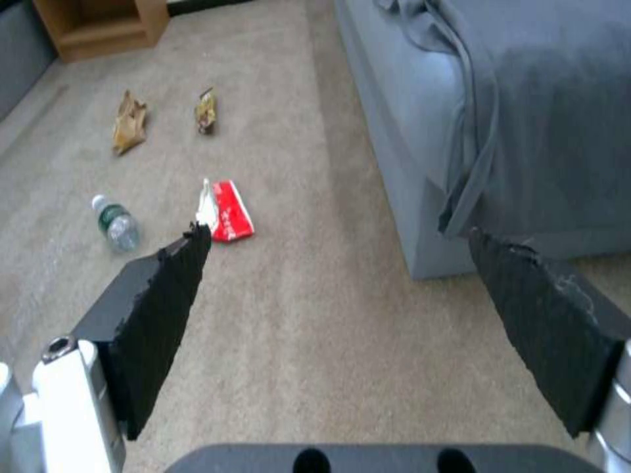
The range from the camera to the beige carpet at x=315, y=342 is 51.8 centimetres.
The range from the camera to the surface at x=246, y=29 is 140.6 centimetres.
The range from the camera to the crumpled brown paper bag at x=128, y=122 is 93.6 centimetres.
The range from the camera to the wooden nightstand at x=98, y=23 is 144.2 centimetres.
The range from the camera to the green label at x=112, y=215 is 65.5 centimetres.
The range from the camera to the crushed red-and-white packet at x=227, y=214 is 68.6 centimetres.
